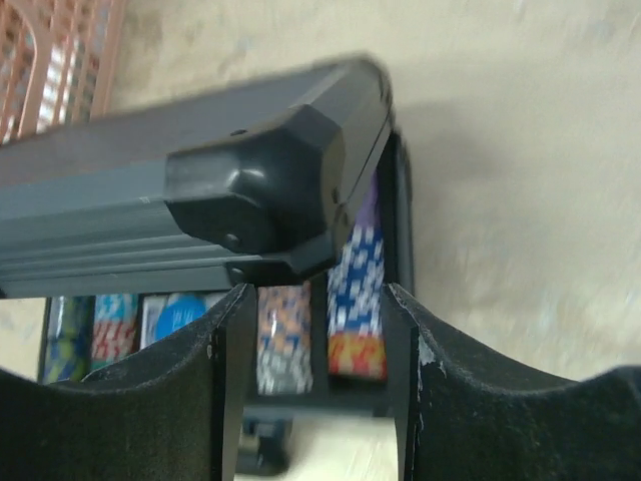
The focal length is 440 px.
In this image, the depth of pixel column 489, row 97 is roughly 34.8 centimeters.
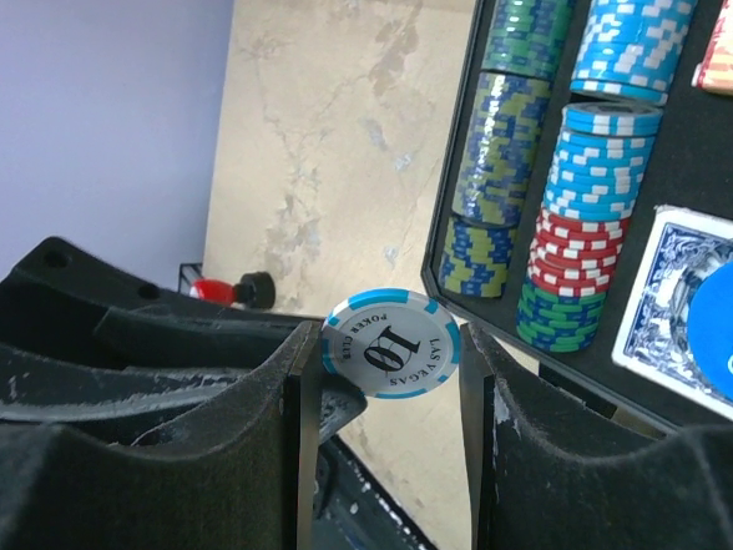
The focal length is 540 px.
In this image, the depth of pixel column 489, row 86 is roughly 24.2 centimeters.
